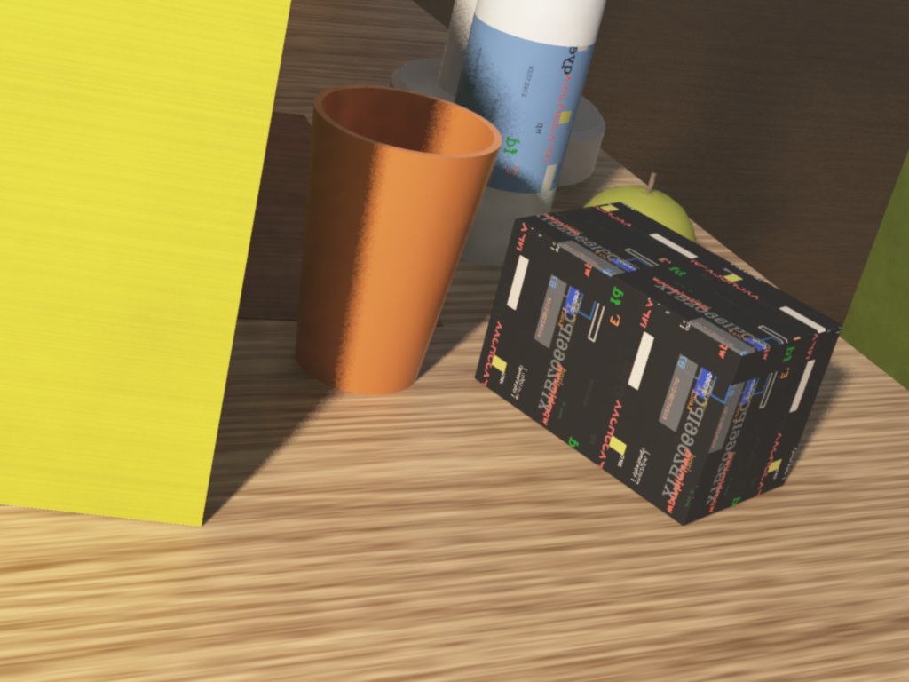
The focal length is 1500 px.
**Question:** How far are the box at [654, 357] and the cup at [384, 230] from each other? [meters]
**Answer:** 0.112 m.

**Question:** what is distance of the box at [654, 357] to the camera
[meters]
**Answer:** 0.562 m.

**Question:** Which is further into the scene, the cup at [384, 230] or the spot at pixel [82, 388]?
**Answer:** The cup at [384, 230].

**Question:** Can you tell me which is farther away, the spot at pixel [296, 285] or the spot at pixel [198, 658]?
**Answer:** The spot at pixel [296, 285].

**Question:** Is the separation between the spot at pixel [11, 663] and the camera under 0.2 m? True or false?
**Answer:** False.

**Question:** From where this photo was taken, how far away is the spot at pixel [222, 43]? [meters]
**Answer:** 0.423 m.

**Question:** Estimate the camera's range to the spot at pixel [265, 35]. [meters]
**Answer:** 0.424 m.

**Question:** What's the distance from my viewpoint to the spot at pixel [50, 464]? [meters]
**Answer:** 0.481 m.

